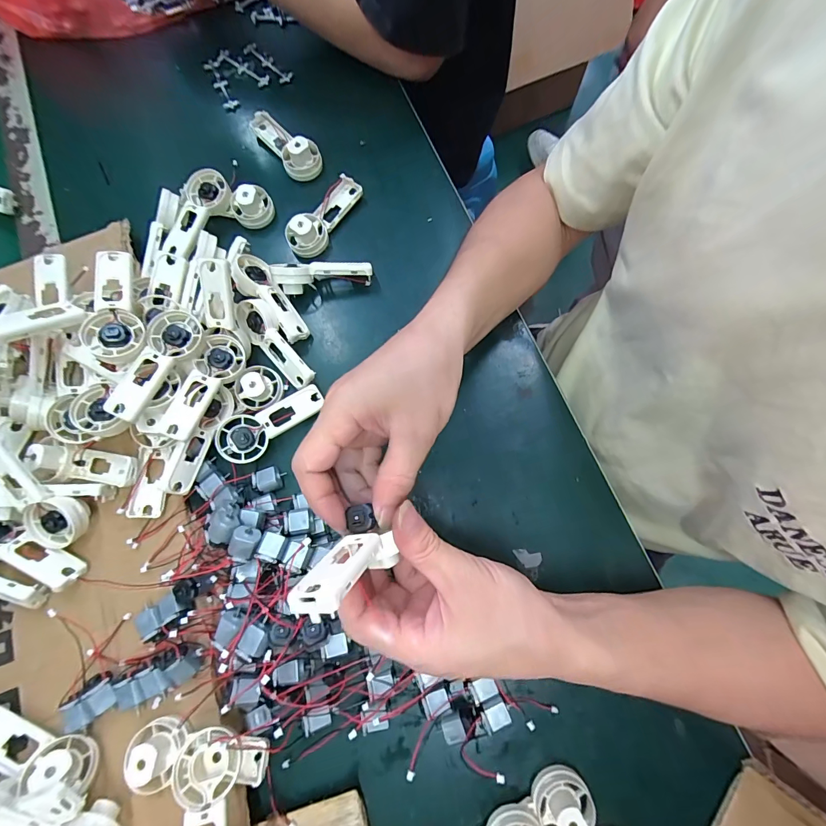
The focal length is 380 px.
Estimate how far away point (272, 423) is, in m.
0.320
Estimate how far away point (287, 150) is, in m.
0.387
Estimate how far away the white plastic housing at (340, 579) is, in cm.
19.3
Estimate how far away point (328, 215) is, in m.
0.367
